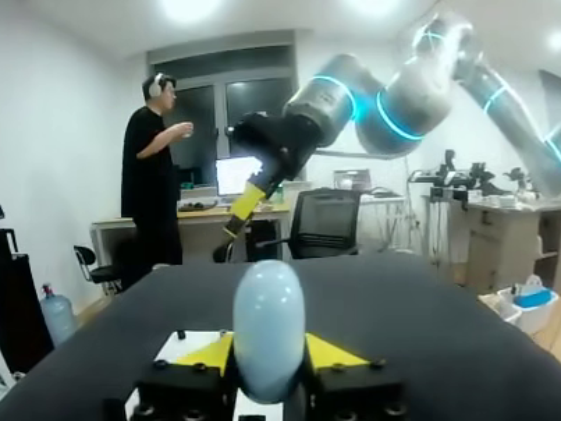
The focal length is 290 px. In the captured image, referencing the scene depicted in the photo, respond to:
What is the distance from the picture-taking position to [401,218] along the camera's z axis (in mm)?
2649

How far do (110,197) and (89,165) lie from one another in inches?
15.85

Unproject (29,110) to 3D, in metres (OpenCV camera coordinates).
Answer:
(-1.736, -0.736, 1.401)

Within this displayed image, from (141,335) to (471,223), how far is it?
6.510 ft

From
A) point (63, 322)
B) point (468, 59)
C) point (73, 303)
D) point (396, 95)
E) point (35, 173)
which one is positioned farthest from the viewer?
point (73, 303)

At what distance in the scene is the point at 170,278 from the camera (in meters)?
0.642

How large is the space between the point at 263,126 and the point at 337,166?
8.131 ft

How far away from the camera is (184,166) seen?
2.943 m

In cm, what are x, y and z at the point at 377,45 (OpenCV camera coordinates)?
(102.3, -172.5, 258.8)

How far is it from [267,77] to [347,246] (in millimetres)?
2010

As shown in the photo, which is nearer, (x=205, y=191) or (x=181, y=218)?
(x=181, y=218)

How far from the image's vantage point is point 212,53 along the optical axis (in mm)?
2723

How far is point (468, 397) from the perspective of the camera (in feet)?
0.636

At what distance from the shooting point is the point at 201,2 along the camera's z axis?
1932 millimetres

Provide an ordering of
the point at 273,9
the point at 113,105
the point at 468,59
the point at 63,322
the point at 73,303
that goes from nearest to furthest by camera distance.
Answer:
the point at 468,59 → the point at 63,322 → the point at 73,303 → the point at 273,9 → the point at 113,105

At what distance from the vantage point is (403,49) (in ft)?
8.423

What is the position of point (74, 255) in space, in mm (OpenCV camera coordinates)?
(-1600, 333, 1853)

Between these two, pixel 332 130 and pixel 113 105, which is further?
pixel 113 105

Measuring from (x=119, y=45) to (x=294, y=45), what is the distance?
178.0 cm

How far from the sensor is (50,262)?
1.579 meters

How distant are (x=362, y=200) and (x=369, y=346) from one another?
1964 millimetres

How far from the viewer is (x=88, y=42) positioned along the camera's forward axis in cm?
196.8
